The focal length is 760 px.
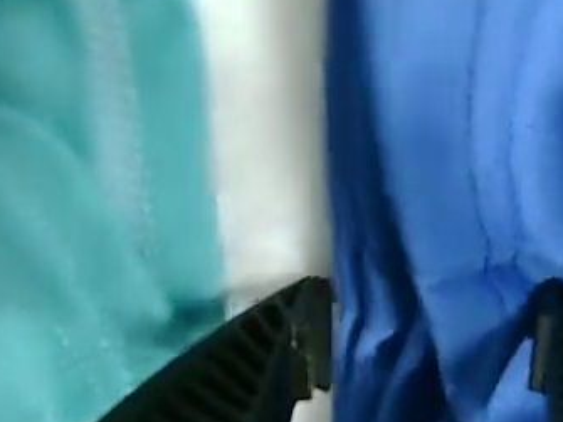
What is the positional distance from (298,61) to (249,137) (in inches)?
0.53

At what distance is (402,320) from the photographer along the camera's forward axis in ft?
0.41

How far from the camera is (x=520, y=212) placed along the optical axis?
117 mm

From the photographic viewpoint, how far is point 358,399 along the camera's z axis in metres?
0.13

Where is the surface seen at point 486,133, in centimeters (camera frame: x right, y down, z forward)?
(3.0, -1.1, 11.0)

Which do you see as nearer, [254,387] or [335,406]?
[254,387]

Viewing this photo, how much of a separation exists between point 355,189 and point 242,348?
2.9cm

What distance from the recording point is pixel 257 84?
0.10 m

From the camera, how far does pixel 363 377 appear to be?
12.7 centimetres

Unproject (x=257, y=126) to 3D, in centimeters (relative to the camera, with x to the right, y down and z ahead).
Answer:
(-0.3, -1.2, 10.9)

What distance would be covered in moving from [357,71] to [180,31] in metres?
0.03

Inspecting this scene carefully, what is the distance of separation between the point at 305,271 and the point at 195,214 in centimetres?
2.0

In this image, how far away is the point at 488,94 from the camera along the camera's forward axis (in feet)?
0.35

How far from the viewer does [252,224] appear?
11.7 cm

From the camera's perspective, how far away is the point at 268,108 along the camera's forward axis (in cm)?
10.7

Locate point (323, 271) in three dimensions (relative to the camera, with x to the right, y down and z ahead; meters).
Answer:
(0.007, 0.010, 0.121)

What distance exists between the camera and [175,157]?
11.1 centimetres

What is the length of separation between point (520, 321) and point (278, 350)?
41mm

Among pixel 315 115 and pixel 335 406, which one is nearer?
pixel 315 115

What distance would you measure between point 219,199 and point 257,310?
18 millimetres
